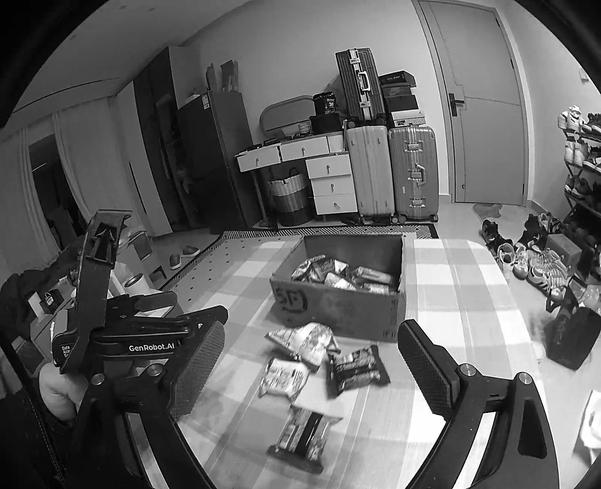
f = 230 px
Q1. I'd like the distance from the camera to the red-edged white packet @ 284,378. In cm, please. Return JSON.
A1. {"answer_cm": 26.6}

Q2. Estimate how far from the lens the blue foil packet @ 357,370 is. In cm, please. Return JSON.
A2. {"answer_cm": 25.4}

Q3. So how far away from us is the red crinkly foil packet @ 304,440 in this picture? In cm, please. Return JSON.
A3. {"answer_cm": 18.6}

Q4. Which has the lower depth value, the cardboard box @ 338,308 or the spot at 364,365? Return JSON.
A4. {"answer": "spot at 364,365"}

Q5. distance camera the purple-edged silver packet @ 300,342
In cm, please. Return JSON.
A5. {"answer_cm": 28.9}

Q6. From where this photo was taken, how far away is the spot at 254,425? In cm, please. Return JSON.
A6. {"answer_cm": 23.0}

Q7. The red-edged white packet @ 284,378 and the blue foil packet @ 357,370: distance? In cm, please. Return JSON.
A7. {"answer_cm": 9.3}

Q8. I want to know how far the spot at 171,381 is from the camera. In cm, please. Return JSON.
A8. {"answer_cm": 6.1}

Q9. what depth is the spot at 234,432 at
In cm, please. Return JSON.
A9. {"answer_cm": 22.3}

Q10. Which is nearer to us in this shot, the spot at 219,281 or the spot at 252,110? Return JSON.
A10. {"answer": "spot at 219,281"}

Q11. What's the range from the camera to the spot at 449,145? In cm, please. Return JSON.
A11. {"answer_cm": 163.7}

